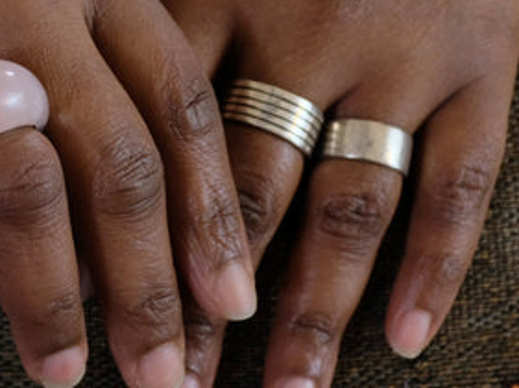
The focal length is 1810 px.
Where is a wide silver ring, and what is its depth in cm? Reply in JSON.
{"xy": [274, 113], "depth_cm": 40.3}
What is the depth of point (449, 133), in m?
0.405
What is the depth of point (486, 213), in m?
0.410
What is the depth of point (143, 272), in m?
0.369
